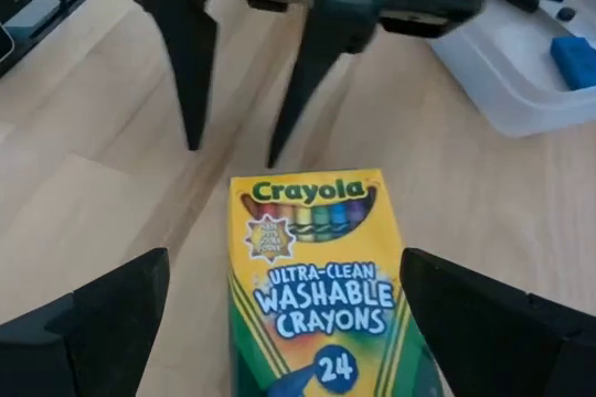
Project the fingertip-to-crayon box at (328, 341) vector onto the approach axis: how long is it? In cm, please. Approx. 0.7cm
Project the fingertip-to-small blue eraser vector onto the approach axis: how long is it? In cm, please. Approx. 13.6cm
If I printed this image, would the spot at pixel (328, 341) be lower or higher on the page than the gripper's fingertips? Lower
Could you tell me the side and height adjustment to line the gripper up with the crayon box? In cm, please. Right 1.8cm / down 3.8cm
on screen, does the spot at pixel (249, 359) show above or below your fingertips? Below
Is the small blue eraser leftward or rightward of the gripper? Right
